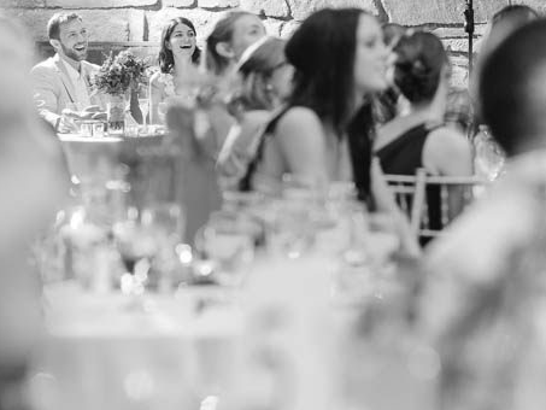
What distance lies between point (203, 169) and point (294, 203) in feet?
1.92

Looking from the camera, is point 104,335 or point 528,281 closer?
point 528,281

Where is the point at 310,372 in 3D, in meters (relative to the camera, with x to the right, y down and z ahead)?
(0.04, 0.17, 2.37)

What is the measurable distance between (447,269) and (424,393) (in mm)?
122

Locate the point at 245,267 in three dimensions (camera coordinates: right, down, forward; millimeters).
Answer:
(-44, 99, 3843)

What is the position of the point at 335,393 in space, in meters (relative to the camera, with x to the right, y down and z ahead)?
(0.06, 0.18, 2.31)

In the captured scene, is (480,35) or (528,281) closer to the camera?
(528,281)

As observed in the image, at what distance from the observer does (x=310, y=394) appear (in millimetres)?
2324

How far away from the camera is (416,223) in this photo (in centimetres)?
589

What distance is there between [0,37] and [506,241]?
2.64ft

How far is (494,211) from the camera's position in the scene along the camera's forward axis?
101 inches

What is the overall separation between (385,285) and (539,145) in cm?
90

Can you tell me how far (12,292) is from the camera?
54.7 inches

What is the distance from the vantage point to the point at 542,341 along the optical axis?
6.98 feet

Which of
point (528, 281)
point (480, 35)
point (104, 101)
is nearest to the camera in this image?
point (528, 281)

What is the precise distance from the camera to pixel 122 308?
3838mm

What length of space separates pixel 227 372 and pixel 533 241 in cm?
80

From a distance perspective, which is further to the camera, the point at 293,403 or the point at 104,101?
the point at 104,101

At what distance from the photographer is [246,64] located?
24.3ft

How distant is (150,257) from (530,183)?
1688 millimetres

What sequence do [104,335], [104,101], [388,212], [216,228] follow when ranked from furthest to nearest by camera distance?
[104,101]
[388,212]
[216,228]
[104,335]

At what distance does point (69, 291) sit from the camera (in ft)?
13.5

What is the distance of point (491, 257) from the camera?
2.26 meters
